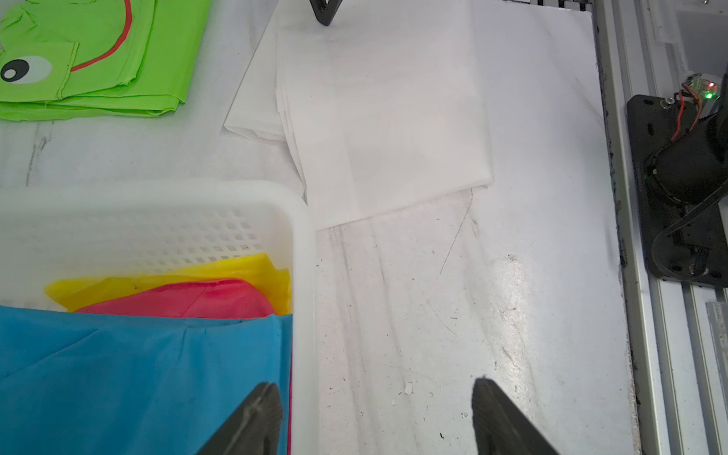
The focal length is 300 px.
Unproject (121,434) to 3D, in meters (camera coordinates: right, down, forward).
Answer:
(-0.145, 0.115, 0.179)

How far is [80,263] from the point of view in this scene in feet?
0.771

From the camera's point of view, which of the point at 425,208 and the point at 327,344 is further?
the point at 425,208

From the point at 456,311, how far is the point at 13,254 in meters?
0.345

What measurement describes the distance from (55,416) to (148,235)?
0.364ft

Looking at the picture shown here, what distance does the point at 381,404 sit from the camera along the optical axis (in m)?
0.242

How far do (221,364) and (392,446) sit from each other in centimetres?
14.4

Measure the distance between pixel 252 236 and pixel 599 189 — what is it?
0.336m

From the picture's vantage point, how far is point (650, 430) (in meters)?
0.242

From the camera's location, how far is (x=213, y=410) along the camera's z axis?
0.179 metres

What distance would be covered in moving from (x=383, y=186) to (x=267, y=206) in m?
0.135

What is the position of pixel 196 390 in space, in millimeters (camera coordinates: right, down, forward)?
(-103, 94, 184)

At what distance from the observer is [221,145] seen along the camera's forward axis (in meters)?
0.312

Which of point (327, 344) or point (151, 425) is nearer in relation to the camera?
point (151, 425)

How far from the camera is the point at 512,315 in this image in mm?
265

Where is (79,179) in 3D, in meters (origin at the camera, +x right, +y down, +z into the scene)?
(-0.288, -0.046, 0.299)

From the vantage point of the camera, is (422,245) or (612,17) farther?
(612,17)

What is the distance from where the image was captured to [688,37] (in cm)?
36.1

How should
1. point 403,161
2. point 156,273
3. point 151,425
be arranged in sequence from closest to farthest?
point 151,425 < point 156,273 < point 403,161

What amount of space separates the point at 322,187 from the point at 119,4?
13.11 inches

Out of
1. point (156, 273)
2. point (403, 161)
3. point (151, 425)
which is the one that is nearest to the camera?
point (151, 425)

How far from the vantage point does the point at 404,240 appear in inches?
11.12

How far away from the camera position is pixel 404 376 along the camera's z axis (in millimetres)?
248
